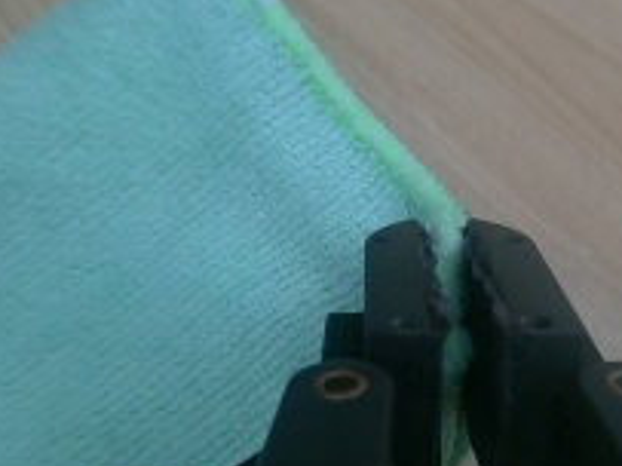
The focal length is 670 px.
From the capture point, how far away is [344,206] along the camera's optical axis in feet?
0.376

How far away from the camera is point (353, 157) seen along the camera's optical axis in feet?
0.391

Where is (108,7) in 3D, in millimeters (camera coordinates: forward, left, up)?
(153, 44, 50)

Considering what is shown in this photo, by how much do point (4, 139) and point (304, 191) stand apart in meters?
0.055

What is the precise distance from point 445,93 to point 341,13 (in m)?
0.032

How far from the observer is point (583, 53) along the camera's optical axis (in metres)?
0.146

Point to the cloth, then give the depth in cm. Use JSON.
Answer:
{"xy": [44, 332], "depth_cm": 10.7}

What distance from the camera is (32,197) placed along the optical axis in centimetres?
12.0

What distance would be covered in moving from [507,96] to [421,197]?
46 millimetres

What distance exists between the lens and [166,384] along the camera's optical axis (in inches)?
3.99

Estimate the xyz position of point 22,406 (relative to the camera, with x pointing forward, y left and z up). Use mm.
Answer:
(102, 42, -25)

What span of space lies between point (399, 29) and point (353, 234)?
0.064 metres

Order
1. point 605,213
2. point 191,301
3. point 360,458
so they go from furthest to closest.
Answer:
point 605,213
point 191,301
point 360,458

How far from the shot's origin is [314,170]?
4.69 inches

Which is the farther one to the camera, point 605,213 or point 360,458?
point 605,213

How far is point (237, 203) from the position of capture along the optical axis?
0.118 meters

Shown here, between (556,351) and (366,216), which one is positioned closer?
(556,351)

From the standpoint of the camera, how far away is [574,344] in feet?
0.233
